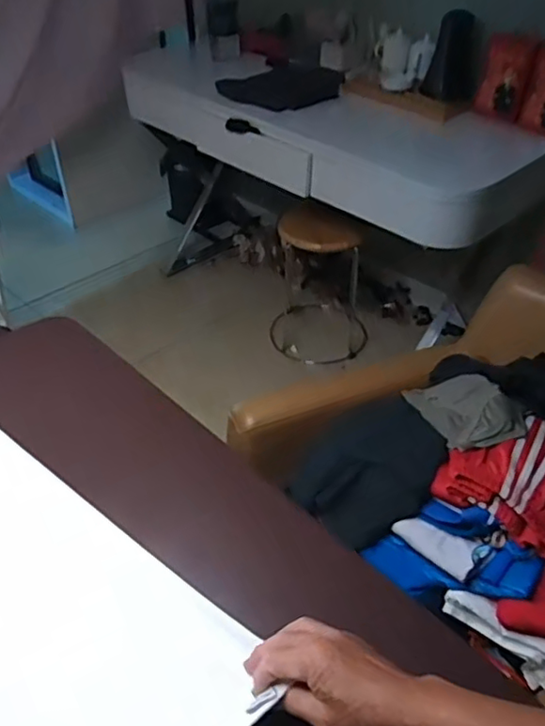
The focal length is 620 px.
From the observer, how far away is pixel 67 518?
705 mm

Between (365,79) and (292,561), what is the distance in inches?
64.80

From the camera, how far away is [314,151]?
1672mm

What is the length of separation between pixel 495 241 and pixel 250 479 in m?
1.27

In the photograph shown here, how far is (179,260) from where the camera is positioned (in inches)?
98.34

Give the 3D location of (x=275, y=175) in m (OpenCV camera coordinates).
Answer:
(0.008, -0.512, 1.771)

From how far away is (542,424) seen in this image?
89.7 cm

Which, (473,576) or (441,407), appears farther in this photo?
(441,407)

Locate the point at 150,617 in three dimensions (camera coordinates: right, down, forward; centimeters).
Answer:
(-12.5, 26.1, 61.1)

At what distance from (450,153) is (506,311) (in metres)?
0.67

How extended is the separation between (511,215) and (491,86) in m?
0.35

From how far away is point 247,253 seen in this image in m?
2.48

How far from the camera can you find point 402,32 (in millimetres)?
1930

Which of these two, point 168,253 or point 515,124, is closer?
point 515,124

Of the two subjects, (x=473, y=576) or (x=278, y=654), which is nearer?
(x=278, y=654)

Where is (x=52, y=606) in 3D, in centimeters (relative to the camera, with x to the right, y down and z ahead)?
(-23.5, 25.9, 63.4)

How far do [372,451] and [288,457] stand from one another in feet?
0.44

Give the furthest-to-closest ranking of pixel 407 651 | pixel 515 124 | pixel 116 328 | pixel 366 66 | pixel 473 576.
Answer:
pixel 116 328
pixel 366 66
pixel 515 124
pixel 473 576
pixel 407 651

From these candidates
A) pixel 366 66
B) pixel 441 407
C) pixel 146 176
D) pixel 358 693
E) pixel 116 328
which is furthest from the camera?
pixel 146 176

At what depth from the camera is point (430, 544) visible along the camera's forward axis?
33.56 inches

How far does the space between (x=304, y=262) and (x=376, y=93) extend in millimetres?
689

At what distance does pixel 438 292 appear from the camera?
2117 mm

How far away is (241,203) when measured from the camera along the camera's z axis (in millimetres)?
2461
